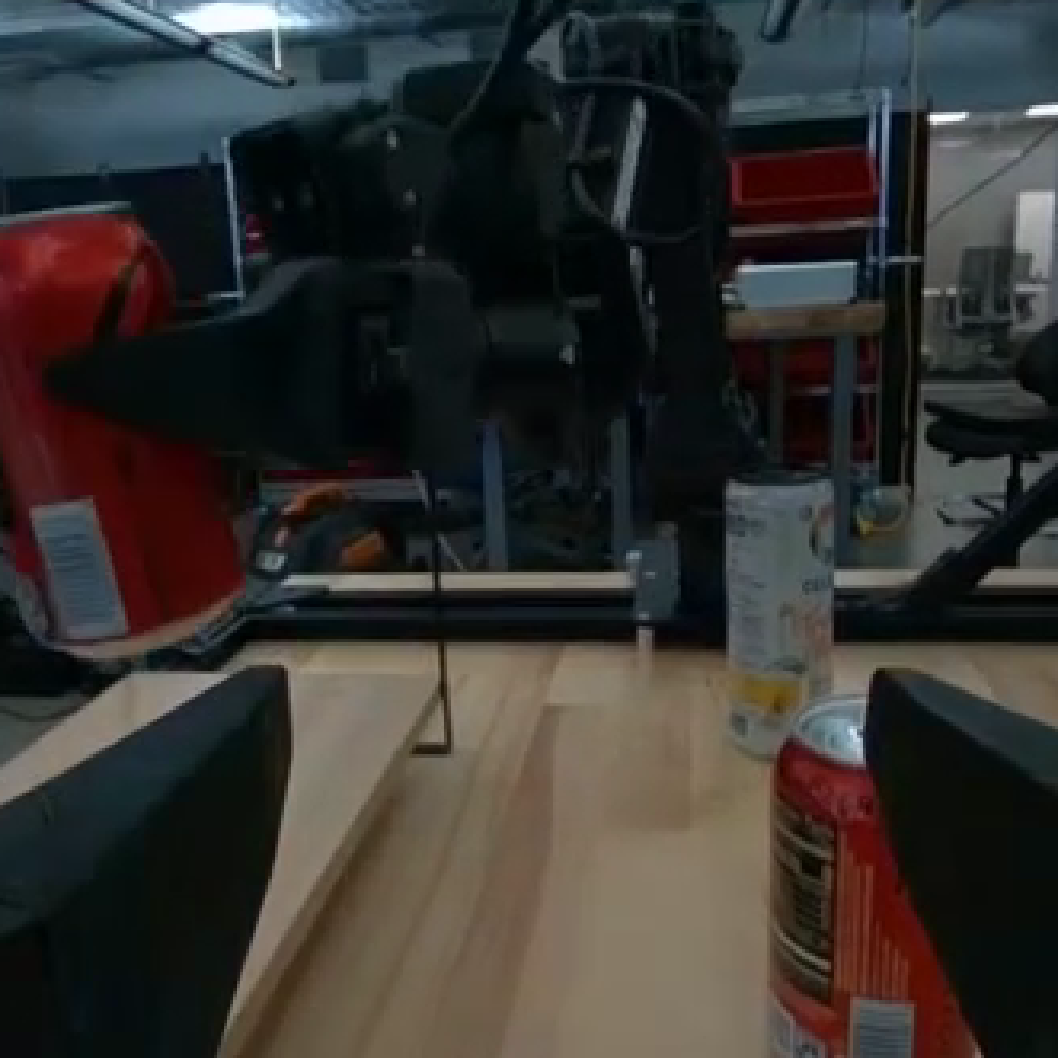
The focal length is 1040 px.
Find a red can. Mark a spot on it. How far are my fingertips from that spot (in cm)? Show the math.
Where the fingertips would meet: at (604, 724), depth: about 11.0 cm
Red can: at (49, 279), depth: about 26.3 cm
Forward = object depth - fingertip depth = 26.3 - 11.0 = 15.3 cm
Right of the fingertips: about -12.7 cm
Down from the fingertips: about -8.6 cm
Distance = sqrt(forward^2 + right^2 + down^2) = sqrt(15.3^2 + (-12.7)^2 + (-8.6)^2) = 21.7 cm
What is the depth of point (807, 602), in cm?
54.0
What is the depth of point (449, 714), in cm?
65.0
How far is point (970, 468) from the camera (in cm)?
381.4
